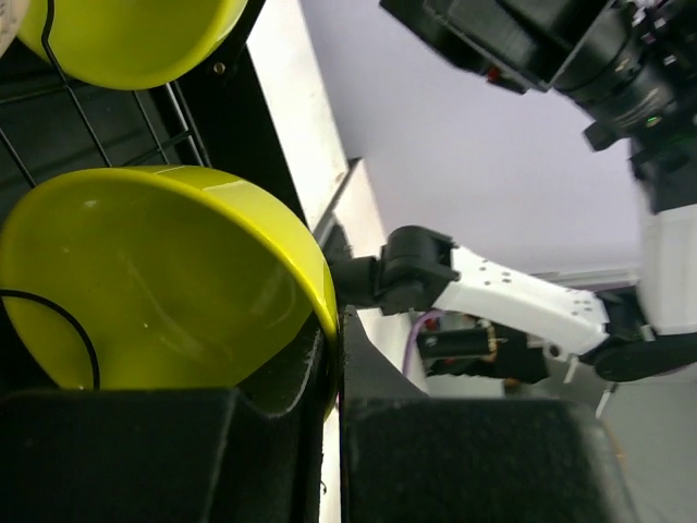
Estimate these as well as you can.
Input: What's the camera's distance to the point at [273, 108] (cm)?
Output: 45.7 centimeters
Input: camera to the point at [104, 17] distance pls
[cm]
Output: 16.8 centimeters
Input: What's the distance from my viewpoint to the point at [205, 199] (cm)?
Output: 11.8 centimeters
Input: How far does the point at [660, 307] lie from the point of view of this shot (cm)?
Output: 43.4 centimeters
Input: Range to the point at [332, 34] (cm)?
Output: 63.0 centimeters
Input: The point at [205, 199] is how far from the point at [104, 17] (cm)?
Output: 11.2 centimeters
